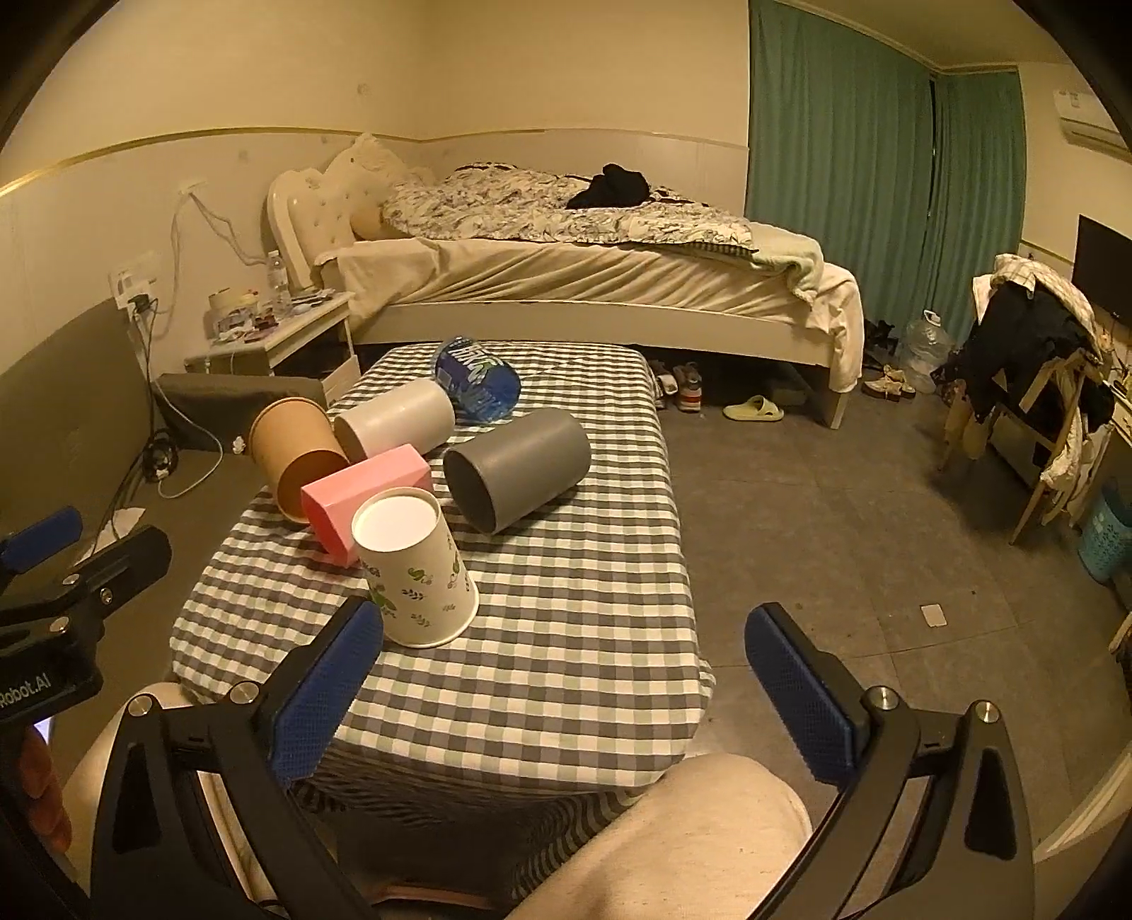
The brown paper cup seen at (292, 442) from the blue bottle seen at (477, 381), distance? 0.191 meters or so.
What's the grasp width for the light grey cup seen at (521, 464)? I'd estimate 0.065 meters.
Tell me how long the light grey cup seen at (521, 464) is, end to end. 0.117 meters.
closer to camera: the light grey cup seen at (521, 464) or the blue bottle seen at (477, 381)? I'd say the light grey cup.
